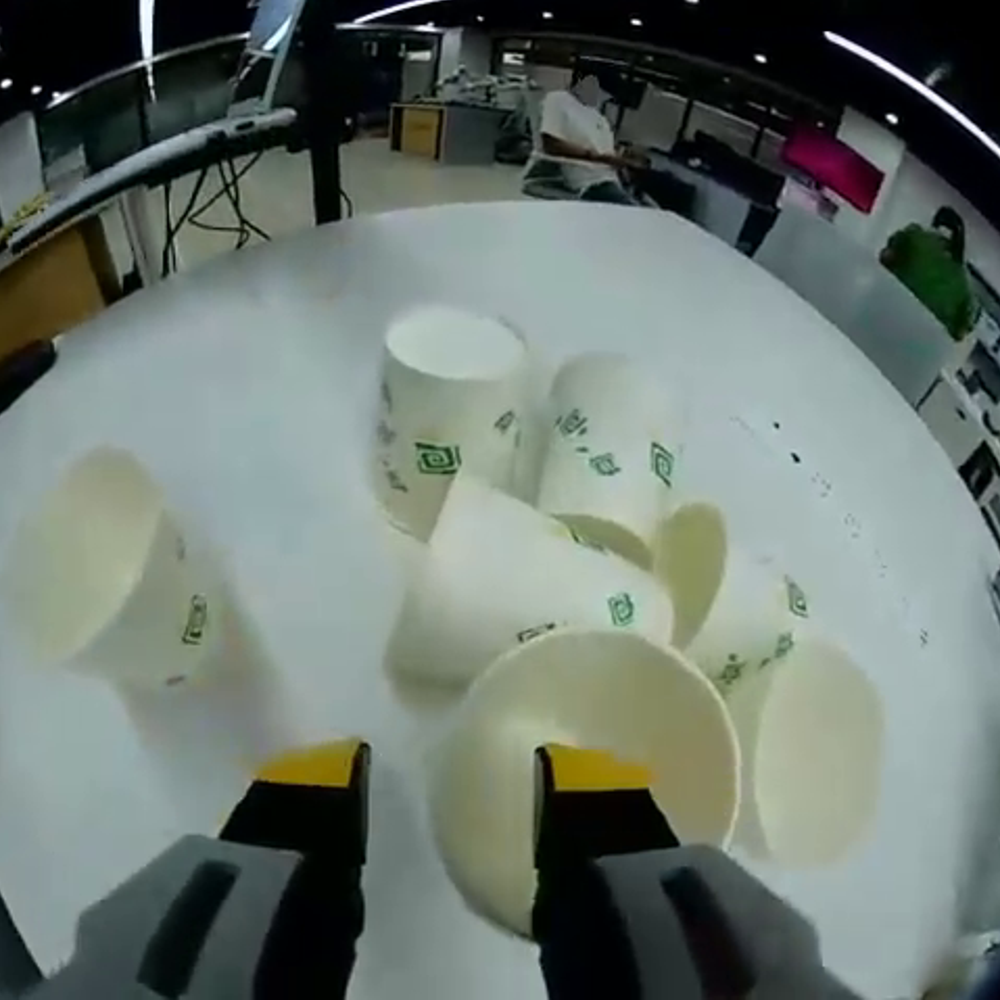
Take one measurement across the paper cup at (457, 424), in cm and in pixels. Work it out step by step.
Real size ≈ 5.4 cm
Opposite edges: (379, 417), (521, 431)
Size in pixels = sqrt((521 - 379)^2 + (431 - 417)^2) = 143 px
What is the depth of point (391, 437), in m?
0.17
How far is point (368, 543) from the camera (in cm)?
19.4
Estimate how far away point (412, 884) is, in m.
0.12
